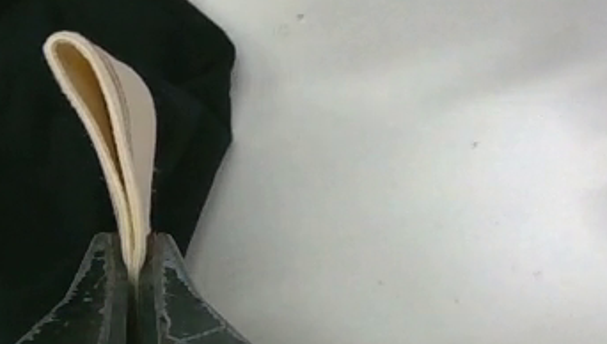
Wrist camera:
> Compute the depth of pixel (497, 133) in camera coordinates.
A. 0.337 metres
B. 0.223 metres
B
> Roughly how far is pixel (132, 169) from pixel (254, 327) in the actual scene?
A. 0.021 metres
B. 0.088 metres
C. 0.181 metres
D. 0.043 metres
B
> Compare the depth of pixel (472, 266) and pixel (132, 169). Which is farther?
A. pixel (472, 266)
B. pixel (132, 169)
A
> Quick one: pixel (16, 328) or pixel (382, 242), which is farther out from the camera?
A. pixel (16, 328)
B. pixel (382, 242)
B
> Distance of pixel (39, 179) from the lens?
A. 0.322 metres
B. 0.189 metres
B
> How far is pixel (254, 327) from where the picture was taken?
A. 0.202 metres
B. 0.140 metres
A
